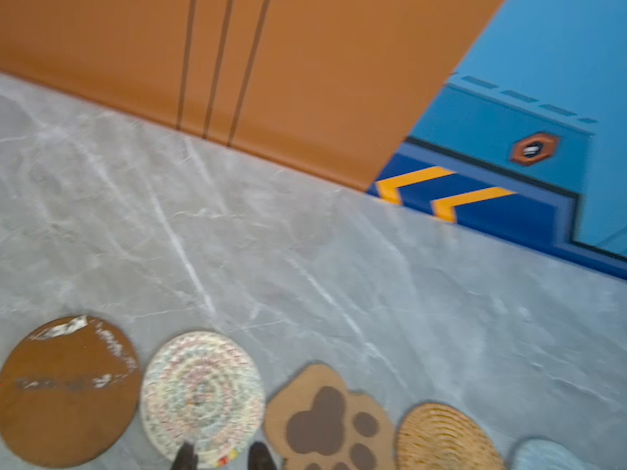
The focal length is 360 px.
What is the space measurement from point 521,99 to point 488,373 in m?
0.27

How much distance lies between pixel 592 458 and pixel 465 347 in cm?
14.5

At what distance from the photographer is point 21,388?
22.7 cm

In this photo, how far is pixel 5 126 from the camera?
0.35 meters

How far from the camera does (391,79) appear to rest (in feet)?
1.42

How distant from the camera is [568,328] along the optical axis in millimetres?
526

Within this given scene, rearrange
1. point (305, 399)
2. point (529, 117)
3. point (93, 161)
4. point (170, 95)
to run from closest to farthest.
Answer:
point (305, 399), point (93, 161), point (170, 95), point (529, 117)

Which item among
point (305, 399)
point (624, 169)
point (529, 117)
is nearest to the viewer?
point (305, 399)

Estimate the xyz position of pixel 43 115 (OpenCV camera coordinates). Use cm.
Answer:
(-32.2, -13.7, 37.8)

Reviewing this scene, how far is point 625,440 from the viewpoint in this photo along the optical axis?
46.1cm

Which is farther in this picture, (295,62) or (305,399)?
(295,62)

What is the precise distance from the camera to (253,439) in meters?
0.29

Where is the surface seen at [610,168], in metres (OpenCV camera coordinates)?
(0.326, -0.069, 0.520)

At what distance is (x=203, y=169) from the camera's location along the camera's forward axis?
43.3 centimetres

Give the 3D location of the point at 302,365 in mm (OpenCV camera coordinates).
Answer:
(-14, 117, 349)

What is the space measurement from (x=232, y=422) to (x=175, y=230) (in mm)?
192

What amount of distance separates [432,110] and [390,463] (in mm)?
348

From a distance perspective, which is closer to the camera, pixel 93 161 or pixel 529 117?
pixel 93 161

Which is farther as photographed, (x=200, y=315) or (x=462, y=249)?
(x=462, y=249)

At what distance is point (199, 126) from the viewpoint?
0.47 metres

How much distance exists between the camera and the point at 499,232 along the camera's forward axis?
1.981ft

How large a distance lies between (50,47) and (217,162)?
0.24 meters

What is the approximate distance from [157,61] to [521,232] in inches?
21.16
